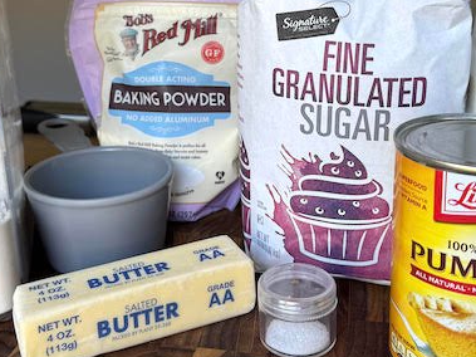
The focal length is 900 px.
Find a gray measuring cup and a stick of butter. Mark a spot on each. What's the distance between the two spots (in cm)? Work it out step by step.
Gray measuring cup: pixel (99, 204), depth: about 44.6 cm
Stick of butter: pixel (131, 302), depth: about 41.4 cm
Gap across the image: about 4.6 cm
Depth gap = 44.6 - 41.4 = 3.2 cm
Total distance = sqrt(gap across the image^2 + depth gap^2) = sqrt(4.6^2 + 3.2^2) = 5.6 cm
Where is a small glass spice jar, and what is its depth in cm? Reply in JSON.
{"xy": [297, 311], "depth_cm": 41.8}
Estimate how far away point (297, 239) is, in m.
0.47
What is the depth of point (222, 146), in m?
0.54
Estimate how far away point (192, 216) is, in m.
0.54
